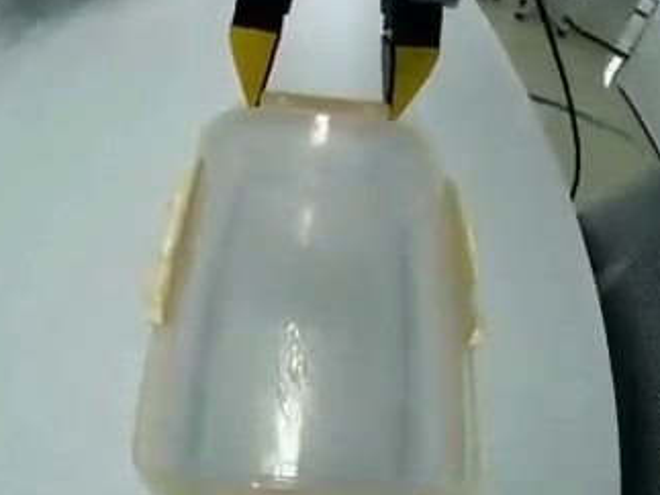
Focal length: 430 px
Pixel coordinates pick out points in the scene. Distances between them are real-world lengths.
Operator: How far would I have to move to get from the spot at (360, 369) to the spot at (573, 146) in a straight line?
Robot: 207 cm
Operator: the depth at the spot at (573, 146)?
Robot: 181 cm
Operator: How much distance separates the camera from the spot at (293, 160)?
Robot: 23 cm
Operator: From the camera's point of view, is the spot at (611, 35) or the spot at (442, 95) farther away?
Robot: The spot at (611, 35)
Operator: Report the depth value at the spot at (575, 223).
Robot: 30 cm
Operator: Say the depth of the spot at (360, 369).
Robot: 18 cm
Operator: Is the spot at (23, 434) less than 40 cm out from the lens? (yes/no)
Robot: Yes
